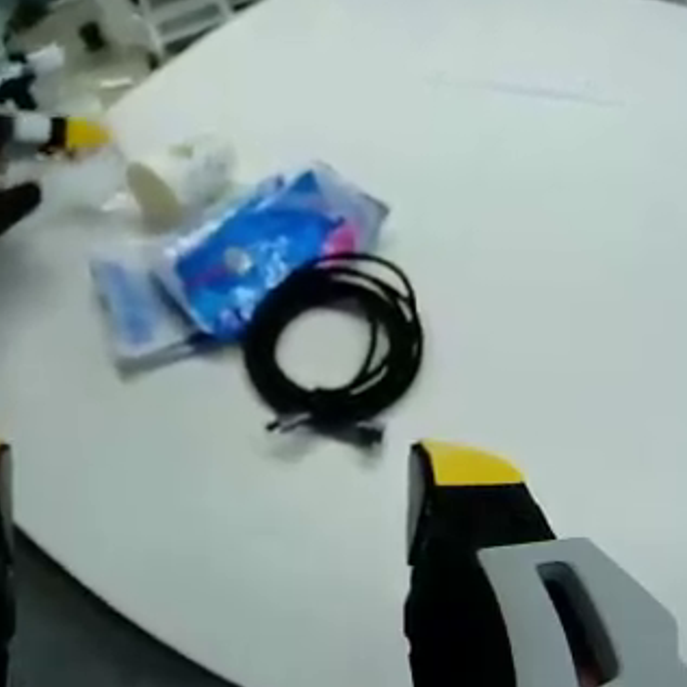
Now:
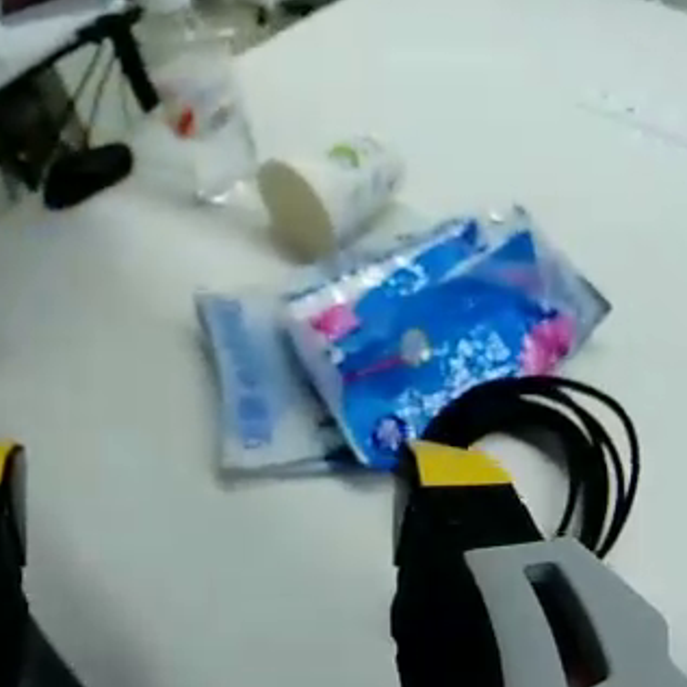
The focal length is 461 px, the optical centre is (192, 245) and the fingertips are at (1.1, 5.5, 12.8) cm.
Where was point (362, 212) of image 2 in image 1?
[201, 188]
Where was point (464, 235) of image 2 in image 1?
[276, 186]
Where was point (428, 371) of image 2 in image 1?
[251, 275]
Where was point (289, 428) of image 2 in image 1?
[163, 331]
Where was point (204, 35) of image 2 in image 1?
[97, 85]
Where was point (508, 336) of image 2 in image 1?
[308, 243]
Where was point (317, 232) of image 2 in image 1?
[169, 208]
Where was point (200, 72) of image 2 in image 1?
[81, 111]
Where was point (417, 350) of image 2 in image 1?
[240, 262]
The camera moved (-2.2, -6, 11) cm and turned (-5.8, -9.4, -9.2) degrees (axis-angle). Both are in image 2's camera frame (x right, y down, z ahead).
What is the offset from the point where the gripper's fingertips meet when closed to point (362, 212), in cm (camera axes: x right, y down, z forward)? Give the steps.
Same point in image 1: (201, 188)
Lens distortion: too large to triangulate
Depth ≈ 26.6 cm
Right of the camera ≈ 10.3 cm
Down from the camera ≈ -2.0 cm
From the fingertips = (right, down, depth) - fingertips = (10.3, -2.0, 26.6) - (1.1, 5.5, 12.8) = (9.2, -7.5, 13.8) cm
Is that point where the fingertips would close? no
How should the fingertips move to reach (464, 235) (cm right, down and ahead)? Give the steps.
Same point in image 1: (276, 186)
Lens distortion: too large to triangulate
Depth ≈ 23.1 cm
Right of the camera ≈ 15.6 cm
Down from the camera ≈ -0.6 cm
From the fingertips = (right, down, depth) - fingertips = (15.6, -0.6, 23.1) - (1.1, 5.5, 12.8) = (14.5, -6.1, 10.3) cm
Is that point where the fingertips would close? no
